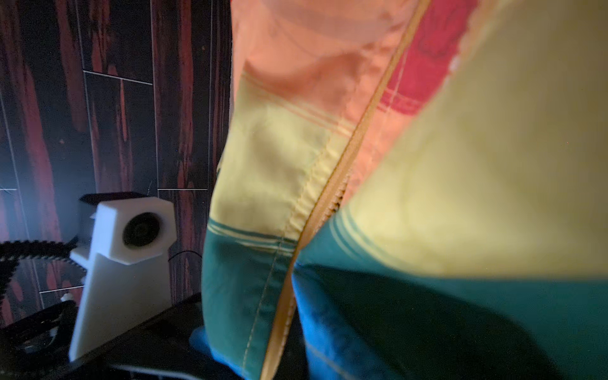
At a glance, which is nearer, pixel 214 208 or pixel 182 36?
pixel 214 208

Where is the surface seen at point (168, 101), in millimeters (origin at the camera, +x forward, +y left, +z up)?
(493, 328, 188)

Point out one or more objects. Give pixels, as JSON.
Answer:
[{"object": "yellow zipper", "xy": [328, 197]}]

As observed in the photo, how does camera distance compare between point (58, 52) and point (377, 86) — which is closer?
point (377, 86)

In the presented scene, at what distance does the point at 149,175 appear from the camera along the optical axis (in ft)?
1.695

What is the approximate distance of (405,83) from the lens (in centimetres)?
6.5

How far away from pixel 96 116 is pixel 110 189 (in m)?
0.151

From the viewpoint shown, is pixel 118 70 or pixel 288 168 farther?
pixel 118 70

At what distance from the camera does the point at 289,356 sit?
7.1cm

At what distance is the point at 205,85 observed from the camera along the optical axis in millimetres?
516

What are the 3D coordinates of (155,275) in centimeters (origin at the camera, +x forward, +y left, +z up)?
(13.6, 9.9, -5.3)

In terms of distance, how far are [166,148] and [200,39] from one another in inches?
9.89

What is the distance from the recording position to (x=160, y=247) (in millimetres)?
125

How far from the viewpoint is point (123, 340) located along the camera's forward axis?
11.7 cm

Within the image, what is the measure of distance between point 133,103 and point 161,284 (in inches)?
19.45

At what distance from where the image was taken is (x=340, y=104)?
0.078 meters

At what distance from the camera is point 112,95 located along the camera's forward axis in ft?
1.469

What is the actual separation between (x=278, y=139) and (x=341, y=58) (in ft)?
0.118
